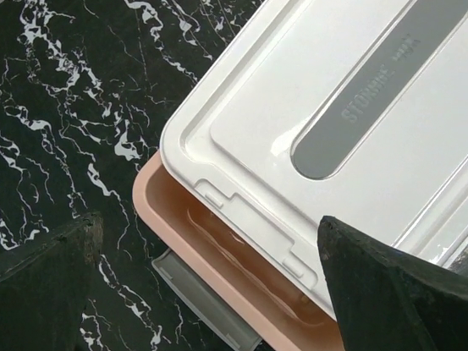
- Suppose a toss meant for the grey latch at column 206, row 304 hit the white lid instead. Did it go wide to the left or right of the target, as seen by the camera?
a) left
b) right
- b
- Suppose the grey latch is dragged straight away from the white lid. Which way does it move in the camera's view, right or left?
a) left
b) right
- a
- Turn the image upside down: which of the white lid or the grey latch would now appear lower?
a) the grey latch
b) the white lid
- b
